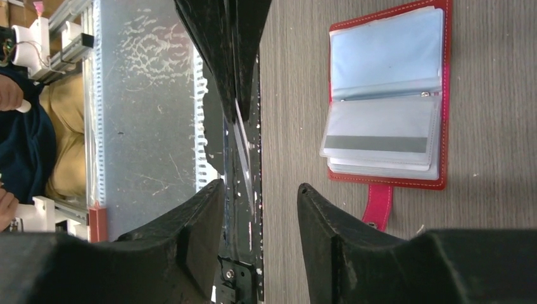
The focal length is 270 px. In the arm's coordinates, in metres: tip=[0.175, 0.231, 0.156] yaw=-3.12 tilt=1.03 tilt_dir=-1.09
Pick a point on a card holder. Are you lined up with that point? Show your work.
Card holder: at (385, 148)
Spot straight below the gripper: (347, 174)
Gap right in the picture ≈ 0.037 m
Gap up in the picture ≈ 0.024 m
Picture right, in the arm's axes = (cos(yaw), sin(yaw)) = (cos(-3.12), sin(-3.12)) = (-1.000, -0.022)
Picture up, in the arm's axes = (-sin(yaw), cos(yaw)) = (0.022, -1.000)
Move = gap right × picture right + gap up × picture up = 0.037 × (-1.000, -0.022) + 0.024 × (0.022, -1.000) = (-0.036, -0.025) m
Goal = tip + move = (0.175, 0.231) + (-0.036, -0.025) = (0.139, 0.206) m
Distance to move = √((-0.036)² + (-0.025)²) = 0.044 m
Lined up (within 0.02 m)? 0.044 ≥ 0.02, so no
